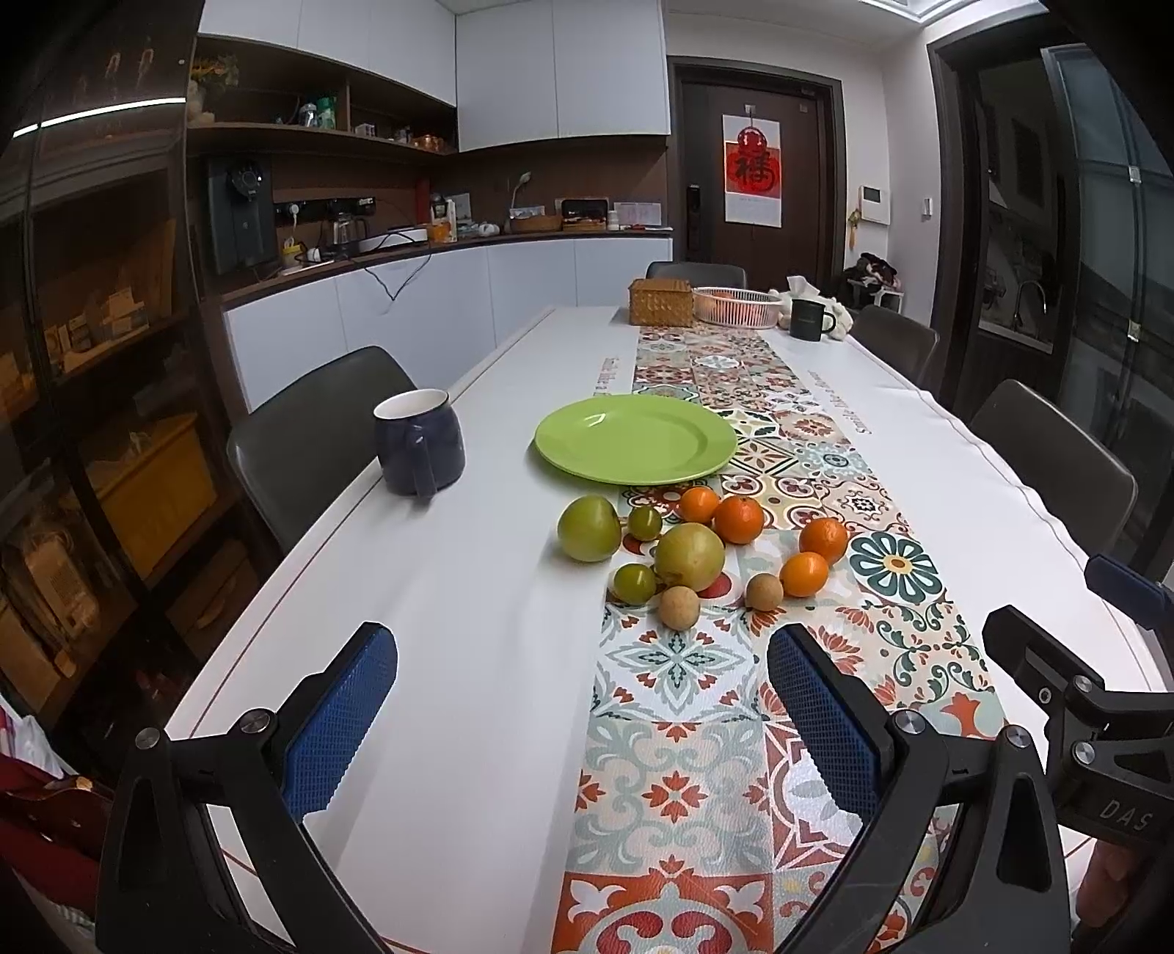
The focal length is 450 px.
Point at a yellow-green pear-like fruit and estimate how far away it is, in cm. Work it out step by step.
Location: (690, 555)
Edges: (689, 522), (689, 590)
Span in pixels = 590 - 522 = 68 px
Physical span ≈ 4.5 cm
Depth = focal length * physical span / span in pixels = 450 * 4.5 / 68 = 29.8 cm
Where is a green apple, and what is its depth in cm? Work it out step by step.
Location: (588, 528)
Edges: (565, 554), (613, 507)
Span in pixels = sqrt((613 - 565)^2 + (554 - 507)^2) = 67 px
Physical span ≈ 4.9 cm
Depth = focal length * physical span / span in pixels = 450 * 4.9 / 67 = 32.9 cm
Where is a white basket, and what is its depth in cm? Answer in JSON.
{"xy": [737, 304], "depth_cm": 100.9}
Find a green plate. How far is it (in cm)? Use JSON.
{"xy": [636, 438], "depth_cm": 50.7}
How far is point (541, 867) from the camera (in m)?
0.16
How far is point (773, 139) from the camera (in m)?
1.74
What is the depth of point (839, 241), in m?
1.86
